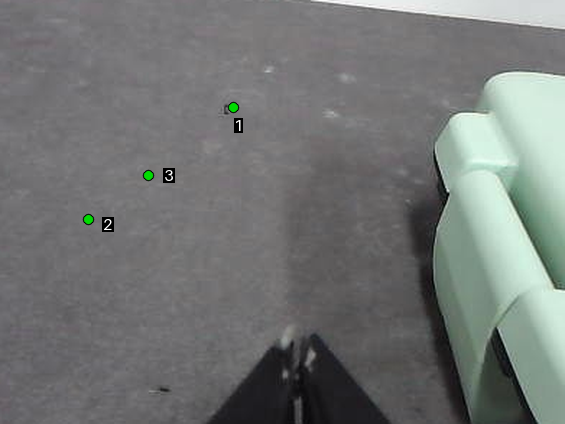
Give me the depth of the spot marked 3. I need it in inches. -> 14.6
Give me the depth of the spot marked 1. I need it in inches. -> 18.0
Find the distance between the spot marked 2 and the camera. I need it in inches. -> 13.1
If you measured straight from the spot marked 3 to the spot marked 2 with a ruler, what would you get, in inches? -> 2.0
